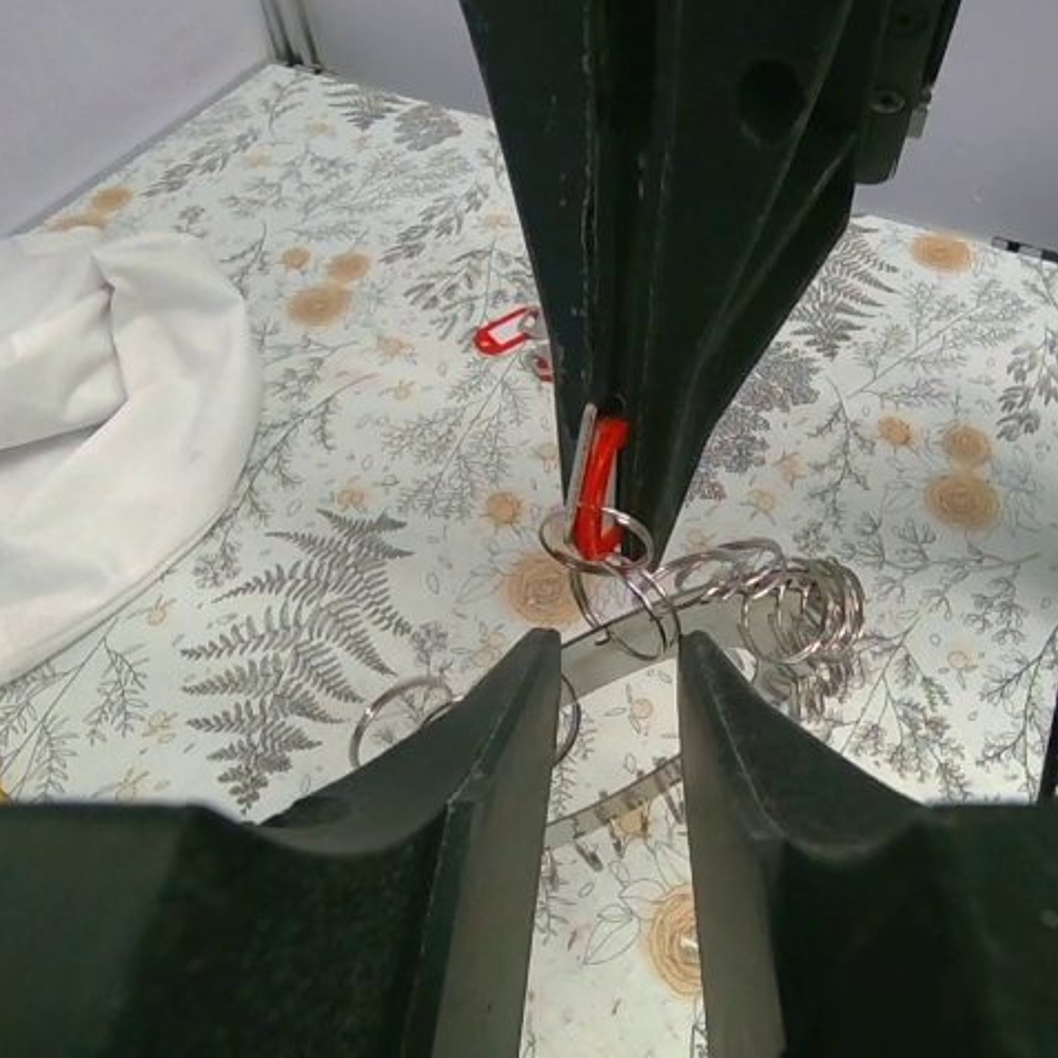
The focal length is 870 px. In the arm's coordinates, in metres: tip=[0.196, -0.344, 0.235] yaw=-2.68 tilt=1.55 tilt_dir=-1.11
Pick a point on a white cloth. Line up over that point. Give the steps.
White cloth: at (89, 375)
Going straight down, the gripper lands at: (608, 954)
Error right in the picture ≈ -0.283 m
Error up in the picture ≈ 0.274 m
Picture right, in the arm's axes = (cos(yaw), sin(yaw)) = (cos(-2.68), sin(-2.68)) = (-0.895, -0.445)
Picture up, in the arm's axes = (-sin(yaw), cos(yaw)) = (0.445, -0.895)
Move = error right × picture right + error up × picture up = -0.283 × (-0.895, -0.445) + 0.274 × (0.445, -0.895) = (0.375, -0.119) m
Target = tip + move = (0.196, -0.344) + (0.375, -0.119) = (0.571, -0.463) m
Distance to move = √(0.375² + (-0.119)²) = 0.393 m
Lined up before moving (within 0.02 m)? 0.393 ≥ 0.02, so no
